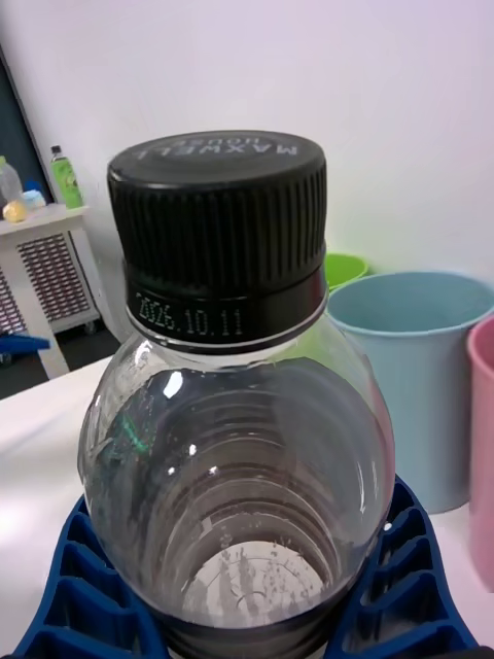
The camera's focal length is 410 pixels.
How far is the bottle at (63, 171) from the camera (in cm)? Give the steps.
Actual size ≈ 19.5 cm
Opposite edges: (55, 147), (75, 207)
Size in pixels = √((75 − 55)² + (207 − 147)²) = 63 px
Depth = focal length × actual size / size in pixels = 410 × 19.5 / 63 = 126.9 cm
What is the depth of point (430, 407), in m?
0.370
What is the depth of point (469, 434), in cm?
39.2
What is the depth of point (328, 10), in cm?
46.2
